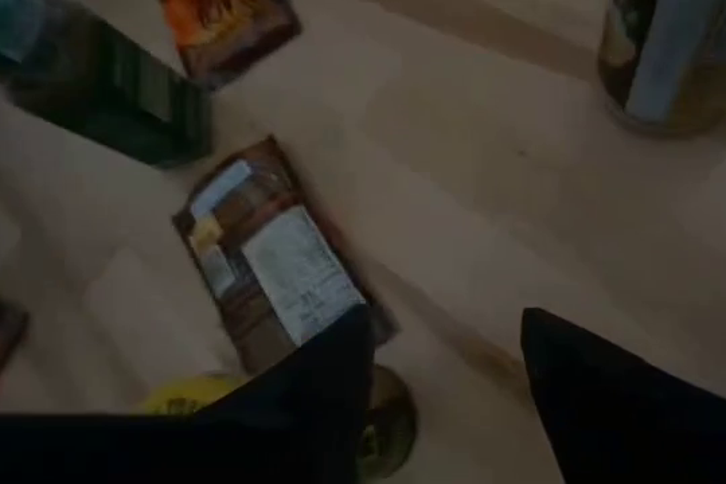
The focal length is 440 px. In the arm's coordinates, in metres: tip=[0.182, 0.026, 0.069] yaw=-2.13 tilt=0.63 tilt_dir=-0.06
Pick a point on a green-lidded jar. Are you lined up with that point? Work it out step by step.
Green-lidded jar: pixel (81, 75)
Where the gripper would land if lowered vertically: (500, 321)
Gap right in the image ≈ -0.161 m
Gap up in the image ≈ 0.101 m
Image right, in the arm's axes = (cos(yaw), sin(yaw)) = (cos(-2.13), sin(-2.13)) = (-0.531, -0.848)
Image up, in the arm's axes = (-sin(yaw), cos(yaw)) = (0.848, -0.531)
Move = gap right × image right + gap up × image up = -0.161 × (-0.531, -0.848) + 0.101 × (0.848, -0.531) = (0.171, 0.083) m
New position = tip + move = (0.182, 0.026) + (0.171, 0.083) = (0.353, 0.109) m
Length of the move = √(0.171² + 0.083²) = 0.190 m
Lined up (within 0.02 m)? 0.190 ≥ 0.02, so no
